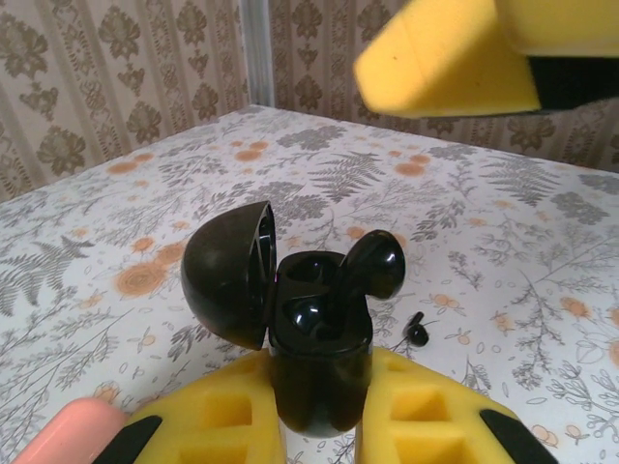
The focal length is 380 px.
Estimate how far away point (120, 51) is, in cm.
56.8
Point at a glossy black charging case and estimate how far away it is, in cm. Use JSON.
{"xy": [310, 304], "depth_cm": 8.0}
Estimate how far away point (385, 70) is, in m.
0.094
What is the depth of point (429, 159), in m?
0.548
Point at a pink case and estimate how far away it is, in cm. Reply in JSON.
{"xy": [75, 435], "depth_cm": 20.6}
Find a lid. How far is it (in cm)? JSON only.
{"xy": [228, 263], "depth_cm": 6.8}
